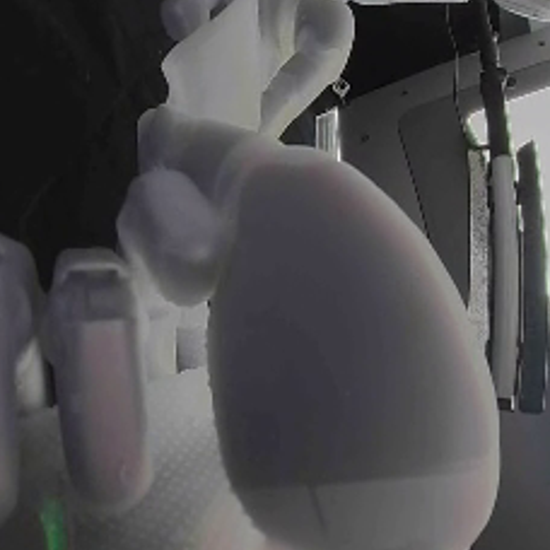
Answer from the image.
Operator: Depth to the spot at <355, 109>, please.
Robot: 308.1 cm, roughly.
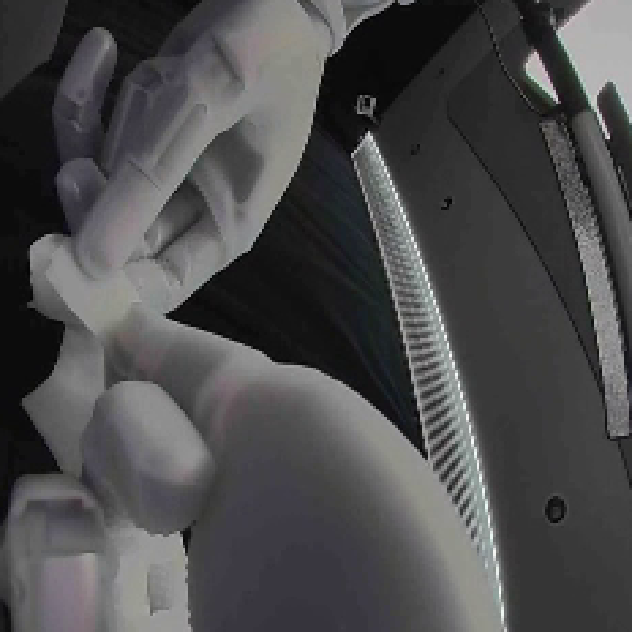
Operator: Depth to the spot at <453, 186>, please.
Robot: 239.5 cm, roughly.
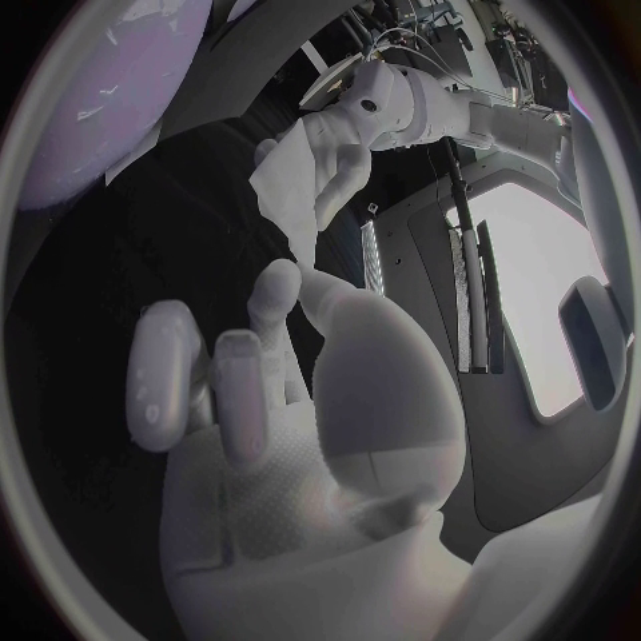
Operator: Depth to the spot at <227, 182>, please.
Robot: 72.5 cm, roughly.
